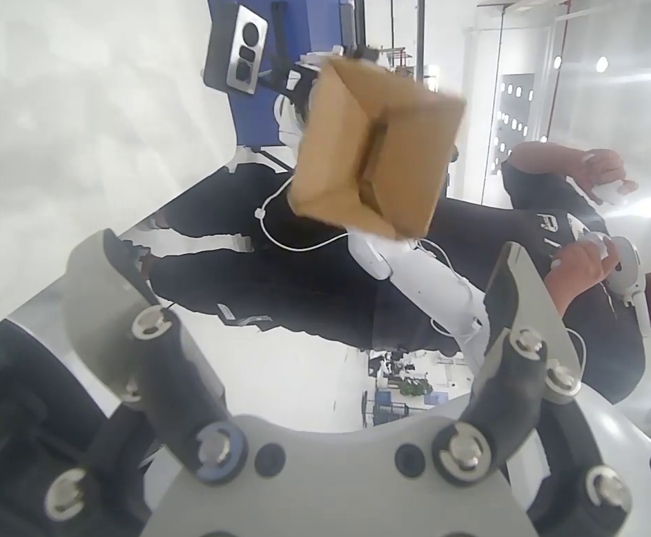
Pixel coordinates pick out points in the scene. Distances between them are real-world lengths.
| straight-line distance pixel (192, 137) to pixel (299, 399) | 329 cm |
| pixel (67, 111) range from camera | 32 cm |
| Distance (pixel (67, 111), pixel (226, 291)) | 66 cm |
